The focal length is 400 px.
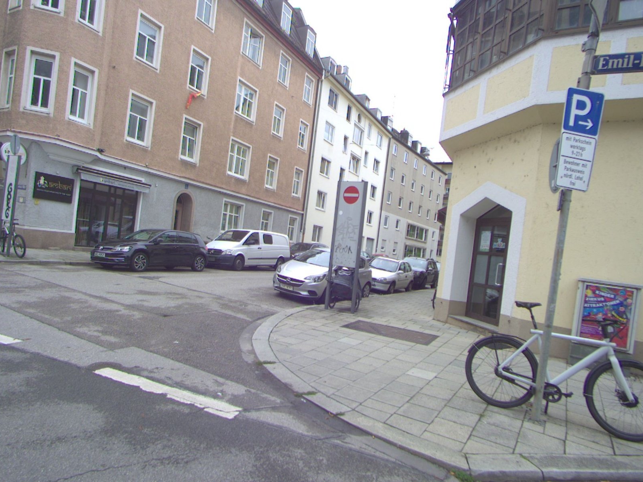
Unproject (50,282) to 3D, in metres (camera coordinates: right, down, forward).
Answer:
(-5.92, 0.88, 8.41)

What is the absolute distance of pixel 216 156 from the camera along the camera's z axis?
2173cm

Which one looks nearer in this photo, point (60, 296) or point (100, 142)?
point (60, 296)

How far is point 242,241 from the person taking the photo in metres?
17.2

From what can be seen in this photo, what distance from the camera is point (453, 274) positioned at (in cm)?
901

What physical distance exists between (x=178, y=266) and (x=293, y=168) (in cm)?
1627

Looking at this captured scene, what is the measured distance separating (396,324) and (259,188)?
61.5ft

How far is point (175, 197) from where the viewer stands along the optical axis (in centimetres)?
1952

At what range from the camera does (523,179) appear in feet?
24.2

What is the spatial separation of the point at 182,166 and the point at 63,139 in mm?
6115

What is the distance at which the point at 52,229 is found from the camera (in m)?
14.5

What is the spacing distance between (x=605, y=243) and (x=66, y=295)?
9.47 metres

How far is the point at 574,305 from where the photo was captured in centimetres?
668

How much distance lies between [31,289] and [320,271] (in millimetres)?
6541

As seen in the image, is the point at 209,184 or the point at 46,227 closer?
the point at 46,227

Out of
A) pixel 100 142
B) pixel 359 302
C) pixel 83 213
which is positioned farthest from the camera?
pixel 83 213

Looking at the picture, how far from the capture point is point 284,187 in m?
27.9

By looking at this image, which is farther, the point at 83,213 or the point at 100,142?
the point at 83,213

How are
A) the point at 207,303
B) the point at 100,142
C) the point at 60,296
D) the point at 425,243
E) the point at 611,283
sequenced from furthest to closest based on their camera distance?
the point at 425,243, the point at 100,142, the point at 207,303, the point at 60,296, the point at 611,283

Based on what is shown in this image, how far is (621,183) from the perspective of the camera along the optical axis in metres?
6.54

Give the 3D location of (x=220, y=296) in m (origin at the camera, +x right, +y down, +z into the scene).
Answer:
(-2.50, 1.32, 9.62)

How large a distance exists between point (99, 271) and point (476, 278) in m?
10.1

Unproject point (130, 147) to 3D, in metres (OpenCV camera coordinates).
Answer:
(-8.32, -3.91, 17.05)
